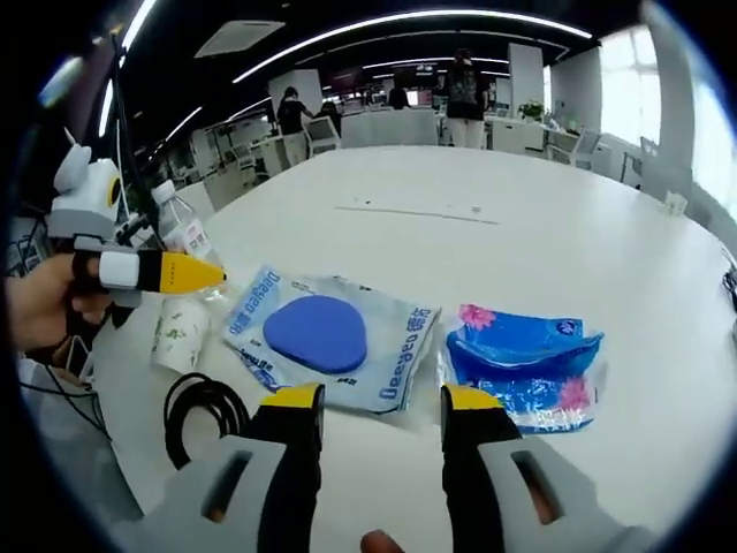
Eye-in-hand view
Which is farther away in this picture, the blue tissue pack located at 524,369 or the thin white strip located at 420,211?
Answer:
thin white strip
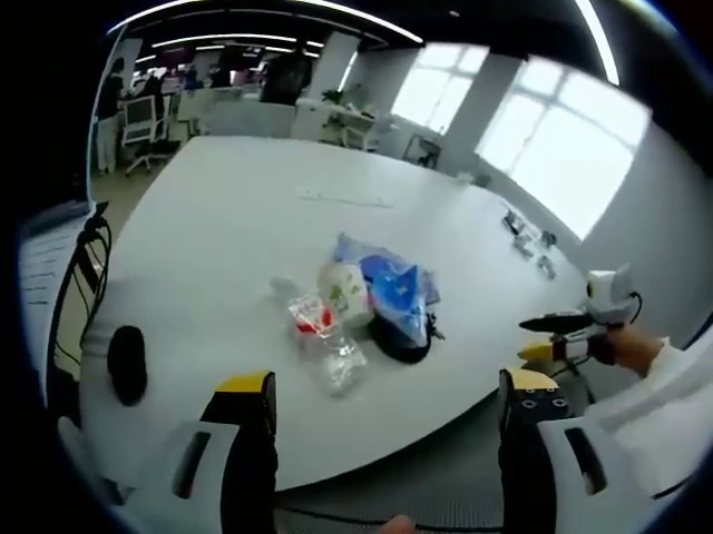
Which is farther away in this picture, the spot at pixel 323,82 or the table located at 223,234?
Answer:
spot at pixel 323,82
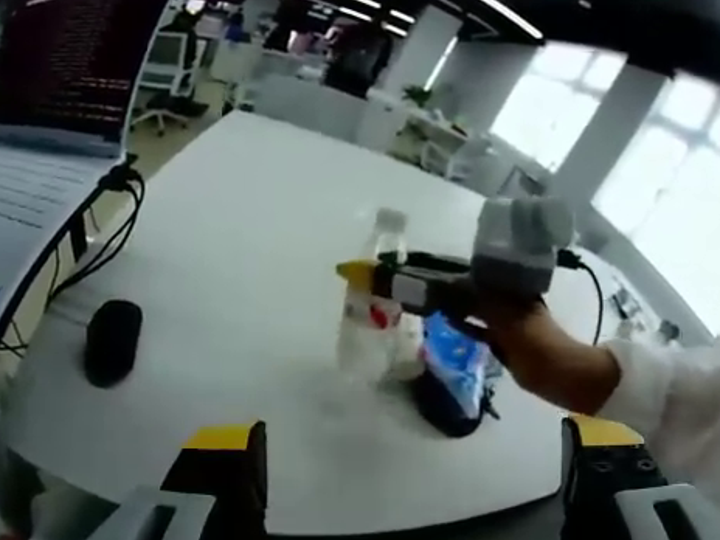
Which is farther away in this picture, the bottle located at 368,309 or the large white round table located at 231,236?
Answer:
large white round table
